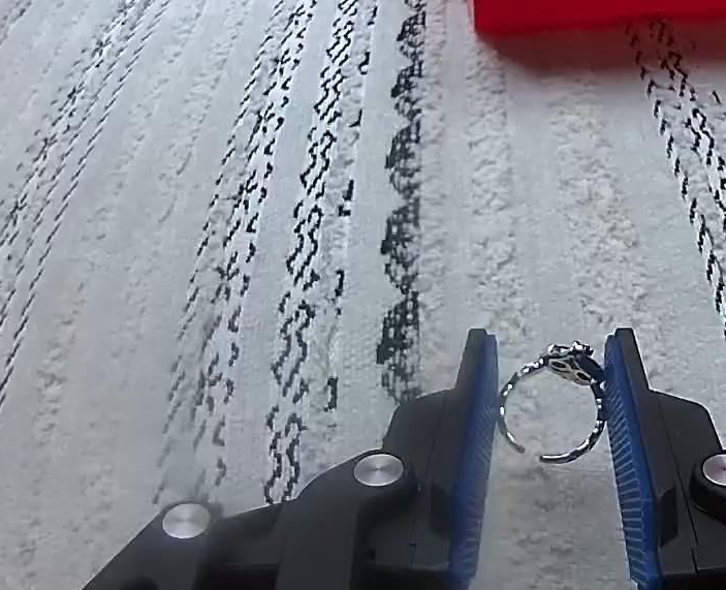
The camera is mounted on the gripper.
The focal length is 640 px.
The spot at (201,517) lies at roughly 0.080 m from the camera.
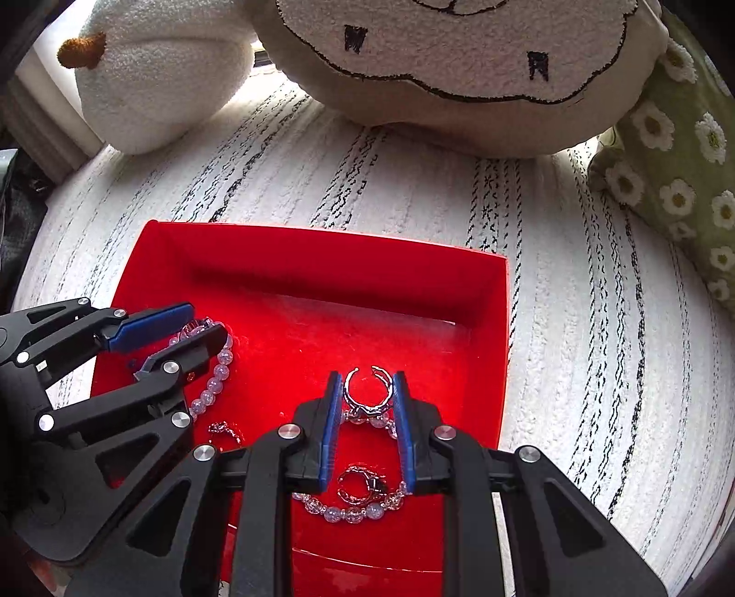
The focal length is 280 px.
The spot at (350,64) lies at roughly 0.144 m from the camera.
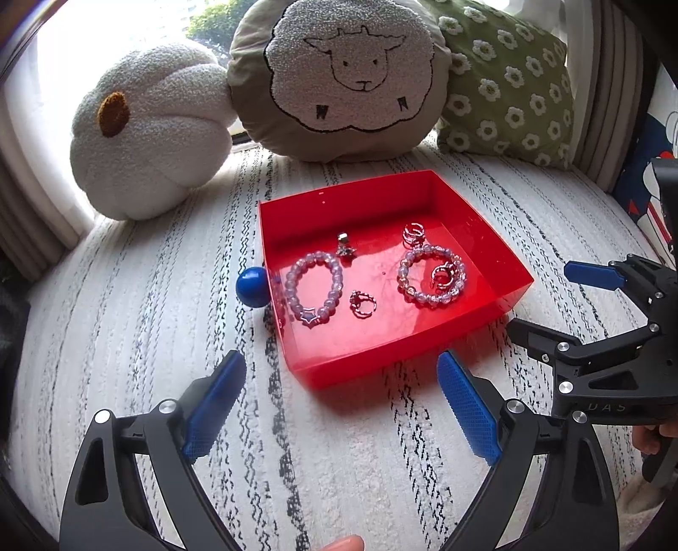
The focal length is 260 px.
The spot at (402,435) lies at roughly 0.160 m from the camera.
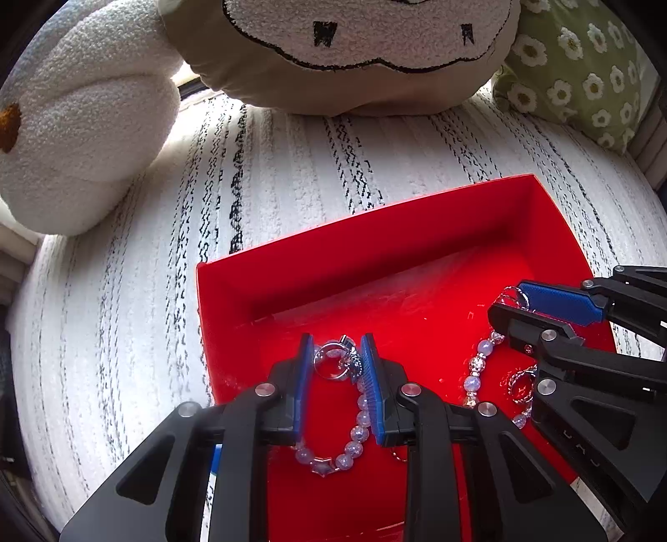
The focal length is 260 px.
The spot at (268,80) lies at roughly 0.162 m from the camera.
